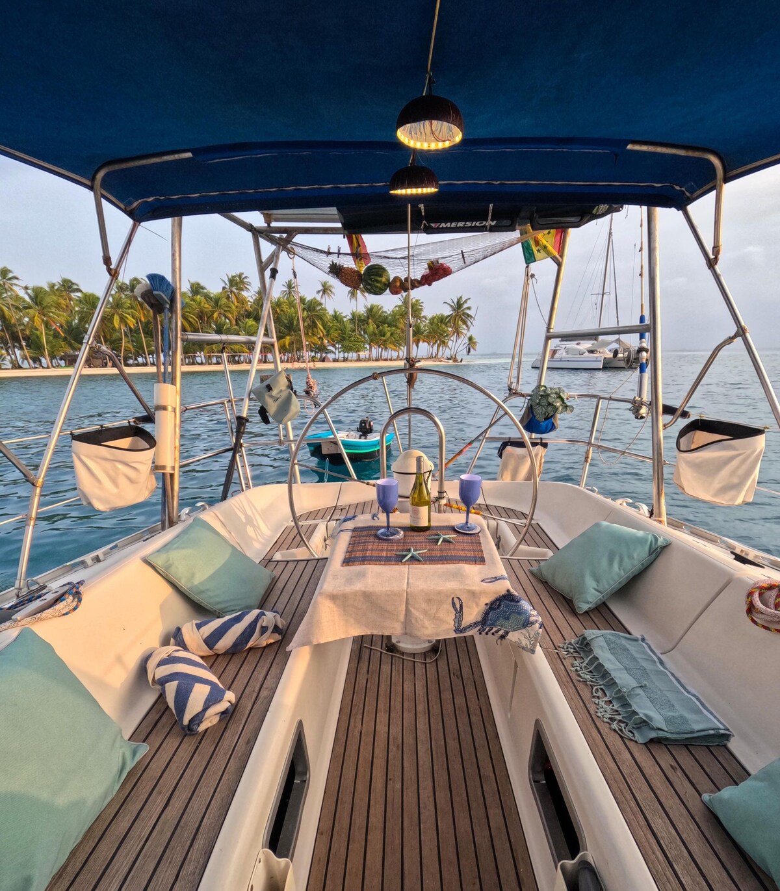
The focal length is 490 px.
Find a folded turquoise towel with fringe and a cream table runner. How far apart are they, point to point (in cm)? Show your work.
Folded turquoise towel with fringe: pixel (641, 691), depth ≈ 120.3 cm
Cream table runner: pixel (415, 588), depth ≈ 115.7 cm
Difference in the image plane ≈ 61.8 cm
Depth difference = 120.3 - 115.7 = 4.6 cm
Straight-line distance = √(difference in the image plane² + depth difference²) = √(61.8² + 4.6²) = 62.0 cm
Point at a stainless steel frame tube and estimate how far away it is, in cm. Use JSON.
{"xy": [66, 407], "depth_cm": 160.4}
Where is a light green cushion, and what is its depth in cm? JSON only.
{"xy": [599, 563], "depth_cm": 159.2}
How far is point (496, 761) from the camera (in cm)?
135.0
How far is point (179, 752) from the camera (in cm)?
109.6
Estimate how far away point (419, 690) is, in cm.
157.4
